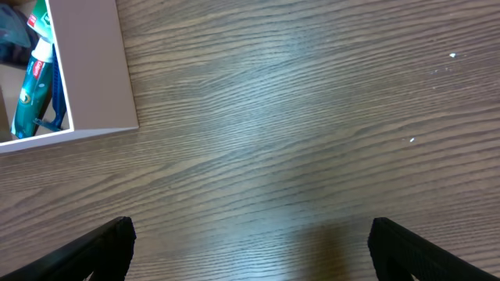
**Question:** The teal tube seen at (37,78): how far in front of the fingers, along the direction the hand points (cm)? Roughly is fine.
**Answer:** 22

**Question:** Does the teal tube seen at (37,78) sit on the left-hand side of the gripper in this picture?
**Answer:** yes

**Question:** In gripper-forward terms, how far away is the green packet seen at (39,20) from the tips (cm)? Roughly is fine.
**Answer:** 24

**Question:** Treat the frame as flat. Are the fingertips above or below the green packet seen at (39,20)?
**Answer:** below

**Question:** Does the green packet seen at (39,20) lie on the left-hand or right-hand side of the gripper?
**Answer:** left

